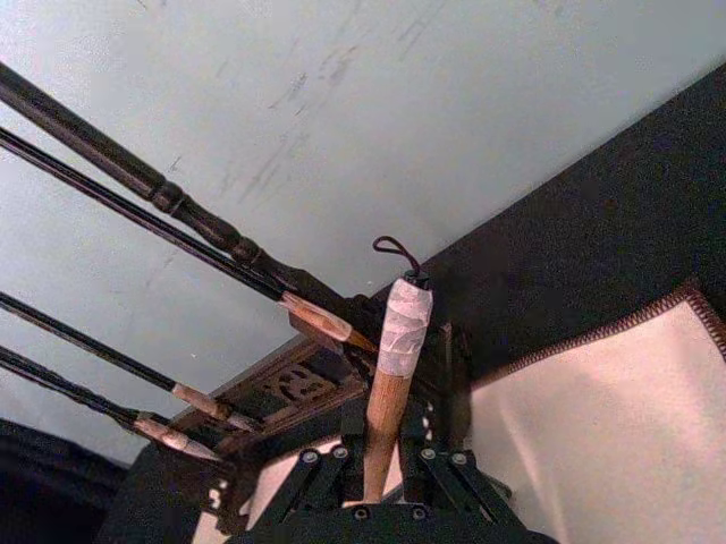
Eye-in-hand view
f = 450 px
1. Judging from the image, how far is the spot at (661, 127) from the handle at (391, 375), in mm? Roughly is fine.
248 millimetres.
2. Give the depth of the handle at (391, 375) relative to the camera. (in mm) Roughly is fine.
141 millimetres.
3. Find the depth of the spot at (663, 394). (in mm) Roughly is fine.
186 millimetres.
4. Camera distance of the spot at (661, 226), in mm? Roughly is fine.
233 millimetres.
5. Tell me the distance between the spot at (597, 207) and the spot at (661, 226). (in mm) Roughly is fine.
47 millimetres.
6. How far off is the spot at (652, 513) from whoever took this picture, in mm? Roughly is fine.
168 millimetres.
